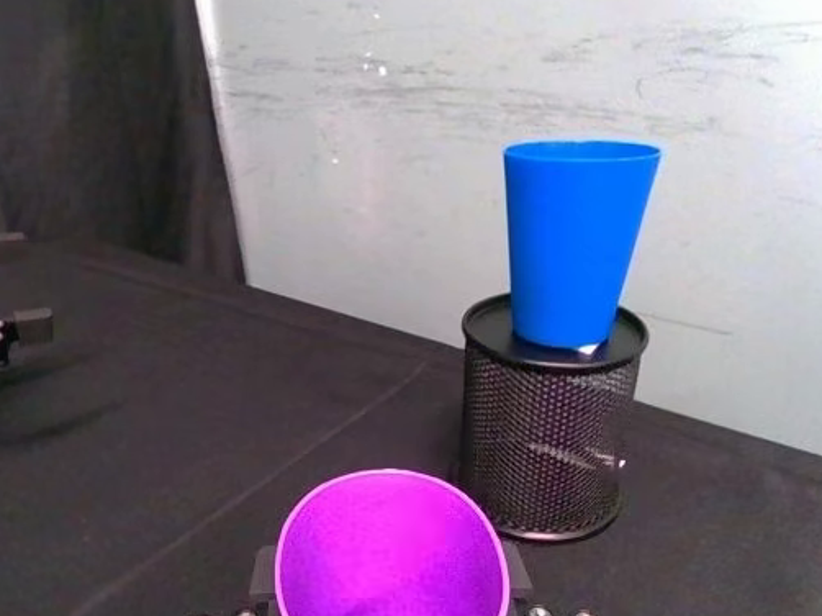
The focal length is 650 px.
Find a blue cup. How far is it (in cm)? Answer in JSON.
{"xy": [578, 194], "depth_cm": 25.0}
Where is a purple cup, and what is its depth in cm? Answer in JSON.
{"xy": [390, 559], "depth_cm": 17.1}
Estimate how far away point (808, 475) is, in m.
0.351
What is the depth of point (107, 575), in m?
0.304
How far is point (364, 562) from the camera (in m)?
0.171
